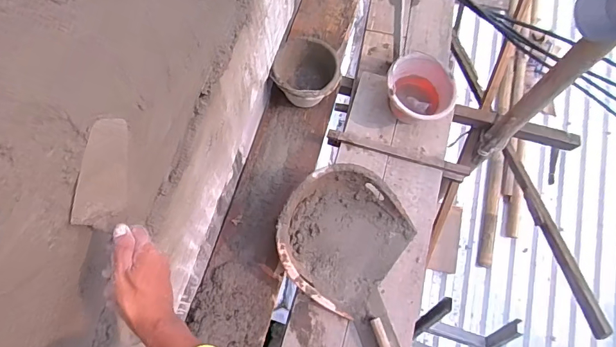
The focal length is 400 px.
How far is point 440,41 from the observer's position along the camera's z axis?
1.739m

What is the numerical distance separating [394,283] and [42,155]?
3.795 feet

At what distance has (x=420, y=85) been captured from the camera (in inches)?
58.97

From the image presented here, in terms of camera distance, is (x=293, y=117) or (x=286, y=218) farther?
(x=293, y=117)

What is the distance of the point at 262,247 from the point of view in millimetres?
1439

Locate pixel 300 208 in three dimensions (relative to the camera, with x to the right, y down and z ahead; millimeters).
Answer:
(-23, 117, 1367)

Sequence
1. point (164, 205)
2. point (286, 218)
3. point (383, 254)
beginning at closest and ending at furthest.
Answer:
1. point (164, 205)
2. point (286, 218)
3. point (383, 254)

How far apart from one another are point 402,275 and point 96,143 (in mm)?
1105

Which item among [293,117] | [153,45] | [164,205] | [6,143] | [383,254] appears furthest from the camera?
[293,117]

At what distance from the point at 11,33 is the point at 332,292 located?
1.154m

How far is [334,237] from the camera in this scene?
4.546 feet

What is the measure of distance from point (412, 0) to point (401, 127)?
0.675 meters

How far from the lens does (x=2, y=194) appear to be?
38.3 centimetres

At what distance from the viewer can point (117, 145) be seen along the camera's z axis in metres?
0.540

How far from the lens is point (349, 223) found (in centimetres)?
140.1

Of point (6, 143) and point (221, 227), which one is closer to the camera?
point (6, 143)

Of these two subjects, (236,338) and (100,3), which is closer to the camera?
(100,3)

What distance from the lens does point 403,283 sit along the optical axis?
135.6 cm

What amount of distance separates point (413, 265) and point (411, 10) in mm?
1122

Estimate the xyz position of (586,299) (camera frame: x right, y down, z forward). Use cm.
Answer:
(85.4, 38.4, 125.7)

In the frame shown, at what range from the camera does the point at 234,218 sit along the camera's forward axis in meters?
1.441

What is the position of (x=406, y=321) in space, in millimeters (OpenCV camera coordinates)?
(318, 477, 1323)

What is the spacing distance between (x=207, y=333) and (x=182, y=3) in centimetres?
96.8
